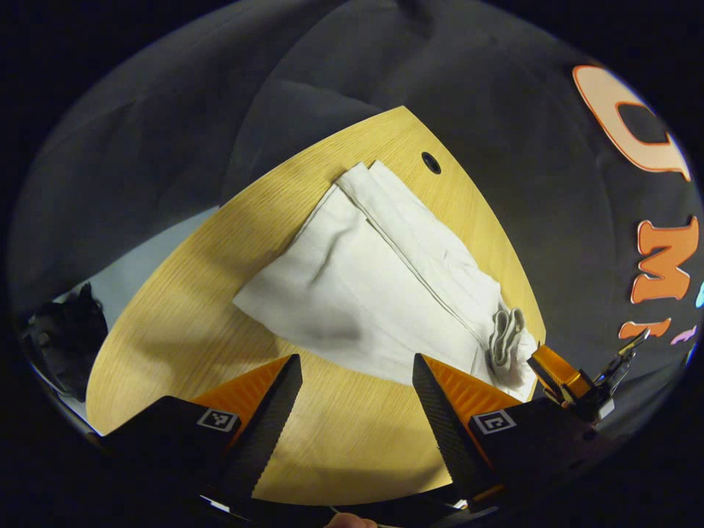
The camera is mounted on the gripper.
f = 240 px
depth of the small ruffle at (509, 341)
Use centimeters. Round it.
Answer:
36 cm
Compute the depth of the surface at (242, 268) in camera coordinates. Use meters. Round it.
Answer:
0.19 m
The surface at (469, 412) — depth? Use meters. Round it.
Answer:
0.07 m
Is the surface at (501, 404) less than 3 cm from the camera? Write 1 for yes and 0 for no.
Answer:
0
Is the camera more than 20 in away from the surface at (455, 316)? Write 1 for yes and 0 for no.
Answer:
0
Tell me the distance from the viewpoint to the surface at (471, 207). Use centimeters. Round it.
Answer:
52 cm
